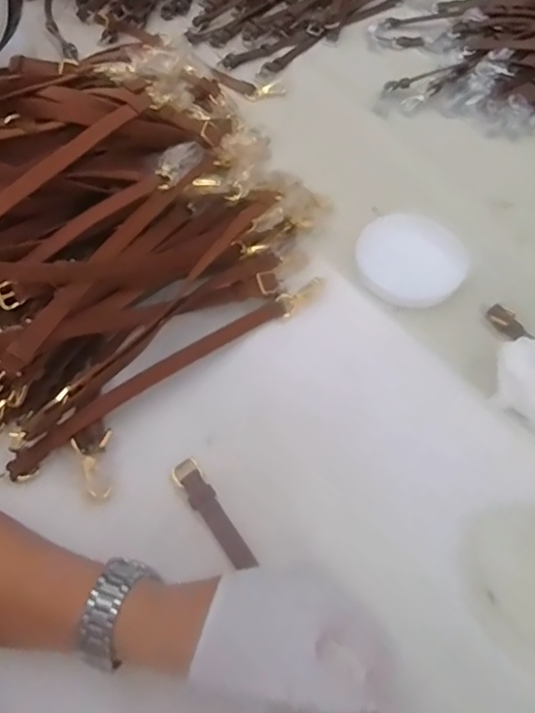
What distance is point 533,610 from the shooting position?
1.482ft

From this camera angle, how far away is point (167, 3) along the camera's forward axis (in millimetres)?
845

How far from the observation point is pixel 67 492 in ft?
1.541

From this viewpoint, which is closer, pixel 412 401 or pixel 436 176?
pixel 412 401

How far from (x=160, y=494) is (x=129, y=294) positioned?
17.2 centimetres

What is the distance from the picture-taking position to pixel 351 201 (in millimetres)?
665

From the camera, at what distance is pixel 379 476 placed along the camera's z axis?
1.614 ft

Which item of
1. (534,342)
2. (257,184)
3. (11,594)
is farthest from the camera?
(257,184)

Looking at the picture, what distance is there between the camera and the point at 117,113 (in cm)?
50.1

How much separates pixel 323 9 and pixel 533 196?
455 mm

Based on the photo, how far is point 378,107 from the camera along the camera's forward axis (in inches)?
29.92

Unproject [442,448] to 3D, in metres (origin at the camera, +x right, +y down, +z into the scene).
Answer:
(0.146, 0.073, 0.502)

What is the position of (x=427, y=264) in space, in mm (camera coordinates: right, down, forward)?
(166, -97, 594)

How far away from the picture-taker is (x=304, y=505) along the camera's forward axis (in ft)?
1.574

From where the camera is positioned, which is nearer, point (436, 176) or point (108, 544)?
point (108, 544)

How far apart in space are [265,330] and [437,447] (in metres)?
0.183

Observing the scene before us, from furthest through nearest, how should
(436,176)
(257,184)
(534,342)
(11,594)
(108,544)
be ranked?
1. (436,176)
2. (257,184)
3. (534,342)
4. (108,544)
5. (11,594)

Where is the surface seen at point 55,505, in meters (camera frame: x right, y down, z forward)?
(-0.166, 0.113, 0.467)

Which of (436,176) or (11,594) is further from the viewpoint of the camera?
(436,176)

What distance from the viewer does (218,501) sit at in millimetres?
479

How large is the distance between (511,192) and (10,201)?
0.572 meters

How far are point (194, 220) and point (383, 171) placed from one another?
0.947ft

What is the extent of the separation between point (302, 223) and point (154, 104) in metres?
0.197
